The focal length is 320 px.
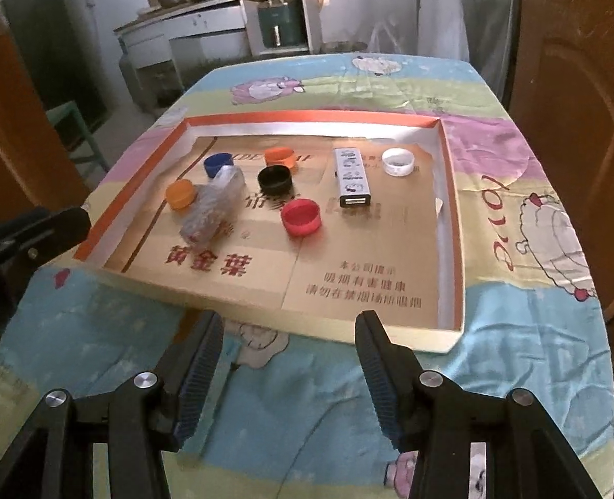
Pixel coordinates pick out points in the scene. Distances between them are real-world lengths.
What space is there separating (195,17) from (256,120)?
1.56 metres

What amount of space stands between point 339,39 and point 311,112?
6.091ft

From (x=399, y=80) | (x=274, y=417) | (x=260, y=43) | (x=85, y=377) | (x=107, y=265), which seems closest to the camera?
(x=274, y=417)

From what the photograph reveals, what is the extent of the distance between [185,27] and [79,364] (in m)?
1.82

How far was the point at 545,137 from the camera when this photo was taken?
2.112 feet

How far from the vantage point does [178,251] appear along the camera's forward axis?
0.25 m

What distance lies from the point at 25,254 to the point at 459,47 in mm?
1508

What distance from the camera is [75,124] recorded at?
1.22 m

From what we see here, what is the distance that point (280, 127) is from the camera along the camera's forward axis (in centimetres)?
33.7

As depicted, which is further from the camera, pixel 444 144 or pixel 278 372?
pixel 444 144

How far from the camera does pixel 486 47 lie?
1.11 metres

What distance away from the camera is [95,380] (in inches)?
7.33

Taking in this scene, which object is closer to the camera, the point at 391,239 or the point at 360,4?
the point at 391,239

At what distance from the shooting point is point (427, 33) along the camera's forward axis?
3.641 feet

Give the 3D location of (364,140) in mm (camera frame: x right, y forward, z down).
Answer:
(62, 322, -115)

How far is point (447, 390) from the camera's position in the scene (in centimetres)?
7.3

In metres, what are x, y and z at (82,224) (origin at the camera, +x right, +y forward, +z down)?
(-0.109, 0.128, -0.011)

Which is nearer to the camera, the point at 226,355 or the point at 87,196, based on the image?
the point at 226,355

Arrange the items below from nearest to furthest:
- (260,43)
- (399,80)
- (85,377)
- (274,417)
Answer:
(274,417)
(85,377)
(399,80)
(260,43)

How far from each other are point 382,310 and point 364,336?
9.8cm

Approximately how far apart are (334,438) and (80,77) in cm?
300.6

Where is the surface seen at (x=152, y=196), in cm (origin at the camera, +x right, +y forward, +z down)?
(-16.1, 30.4, -5.4)

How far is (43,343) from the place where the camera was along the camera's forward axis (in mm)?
205
